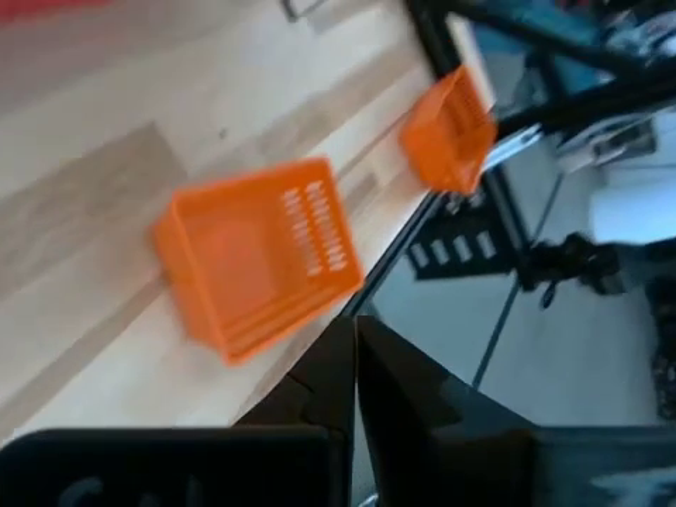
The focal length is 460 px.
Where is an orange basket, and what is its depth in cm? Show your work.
Location: (252, 233)
Edge pixels: (173, 287), (349, 233)
Size in the image = √((349 - 173)² + (287 - 233)²) = 184 px
Real size ≈ 14.7 cm
Distance = focal length · real size / size in the image = 460 · 14.7 / 184 = 36.8 cm
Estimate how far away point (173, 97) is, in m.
0.346
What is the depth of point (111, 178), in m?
0.305
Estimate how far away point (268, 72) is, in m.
0.422
